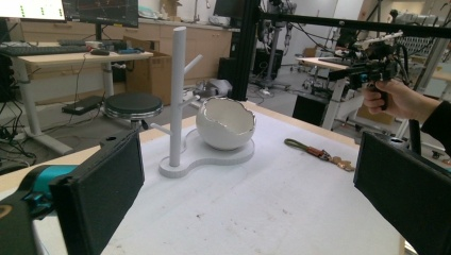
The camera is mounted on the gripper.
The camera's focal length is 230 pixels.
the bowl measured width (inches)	5.3
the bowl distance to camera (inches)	18.8
